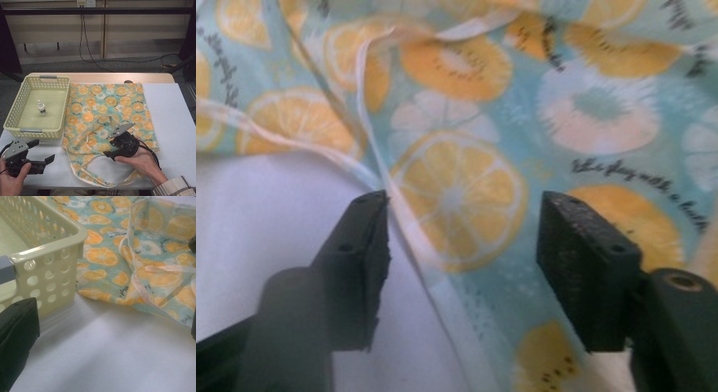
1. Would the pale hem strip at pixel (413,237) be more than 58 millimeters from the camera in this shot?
Yes
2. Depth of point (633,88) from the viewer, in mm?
144 millimeters
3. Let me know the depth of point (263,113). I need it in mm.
134 millimeters
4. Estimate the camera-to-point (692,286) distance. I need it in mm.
69 millimeters
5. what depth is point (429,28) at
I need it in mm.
150 millimeters
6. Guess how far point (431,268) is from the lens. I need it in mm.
117 millimeters
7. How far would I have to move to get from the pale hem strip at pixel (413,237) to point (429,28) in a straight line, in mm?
91 millimeters
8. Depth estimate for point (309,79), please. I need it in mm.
143 millimeters
